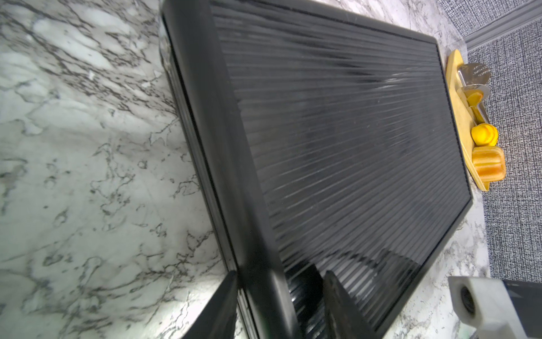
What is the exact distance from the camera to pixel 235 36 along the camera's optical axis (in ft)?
0.265

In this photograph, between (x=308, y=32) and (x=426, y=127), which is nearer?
(x=308, y=32)

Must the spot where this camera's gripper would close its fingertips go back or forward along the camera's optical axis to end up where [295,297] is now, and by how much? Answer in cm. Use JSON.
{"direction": "back", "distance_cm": 2.3}

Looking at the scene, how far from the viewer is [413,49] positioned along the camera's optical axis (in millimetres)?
176

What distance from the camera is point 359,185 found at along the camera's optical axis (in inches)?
4.44

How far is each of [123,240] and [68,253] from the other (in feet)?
0.066

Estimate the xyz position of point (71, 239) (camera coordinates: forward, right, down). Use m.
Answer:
(0.088, -0.095, 0.030)

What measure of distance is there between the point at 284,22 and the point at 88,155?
0.115 m

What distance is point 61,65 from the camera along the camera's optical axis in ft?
0.297

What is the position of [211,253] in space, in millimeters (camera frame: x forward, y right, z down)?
(119, -40, 48)

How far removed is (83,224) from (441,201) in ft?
0.831

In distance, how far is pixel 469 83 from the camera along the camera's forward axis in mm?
487

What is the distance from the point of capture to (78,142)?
9.1cm

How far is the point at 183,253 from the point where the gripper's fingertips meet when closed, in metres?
0.056

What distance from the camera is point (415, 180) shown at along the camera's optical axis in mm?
147

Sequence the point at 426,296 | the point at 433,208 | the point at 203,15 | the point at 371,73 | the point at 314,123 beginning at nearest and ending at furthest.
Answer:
the point at 203,15, the point at 314,123, the point at 371,73, the point at 433,208, the point at 426,296

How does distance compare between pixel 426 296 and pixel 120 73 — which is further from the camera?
pixel 426 296

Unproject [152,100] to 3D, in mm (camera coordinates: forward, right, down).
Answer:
(109, -70, -38)

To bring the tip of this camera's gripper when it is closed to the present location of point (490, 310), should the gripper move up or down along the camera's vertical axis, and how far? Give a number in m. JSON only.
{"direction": "down", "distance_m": 0.052}

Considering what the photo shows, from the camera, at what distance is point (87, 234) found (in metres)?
0.091

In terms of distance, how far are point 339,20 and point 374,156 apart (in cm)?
8.3

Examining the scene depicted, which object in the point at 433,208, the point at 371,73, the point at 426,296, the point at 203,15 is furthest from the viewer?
the point at 426,296

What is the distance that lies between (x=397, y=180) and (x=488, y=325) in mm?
134

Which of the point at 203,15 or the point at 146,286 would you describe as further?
the point at 146,286

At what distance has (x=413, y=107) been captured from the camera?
161 mm

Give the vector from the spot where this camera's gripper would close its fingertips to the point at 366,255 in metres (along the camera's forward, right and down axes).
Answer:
(0.013, 0.053, -0.005)

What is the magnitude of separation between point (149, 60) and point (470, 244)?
2.051 feet
